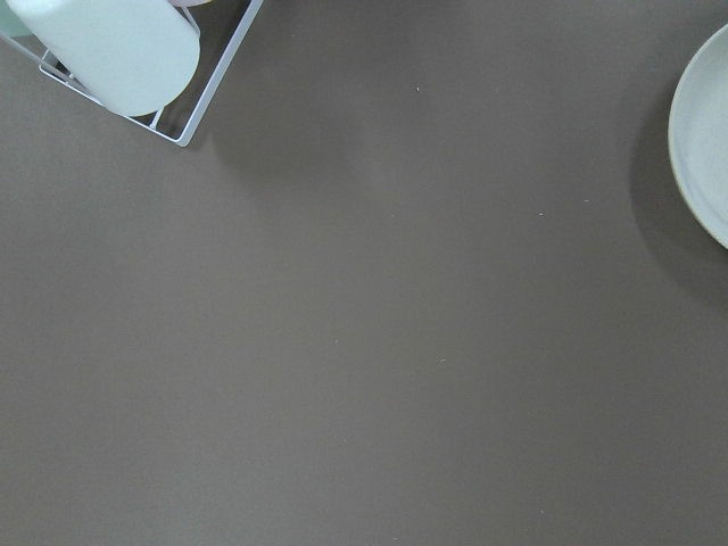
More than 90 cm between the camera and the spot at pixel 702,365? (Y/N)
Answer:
N
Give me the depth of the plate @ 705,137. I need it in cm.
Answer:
39.1 cm
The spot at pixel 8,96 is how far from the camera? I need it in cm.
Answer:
43.0 cm
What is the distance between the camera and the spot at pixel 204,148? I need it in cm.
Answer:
41.8 cm
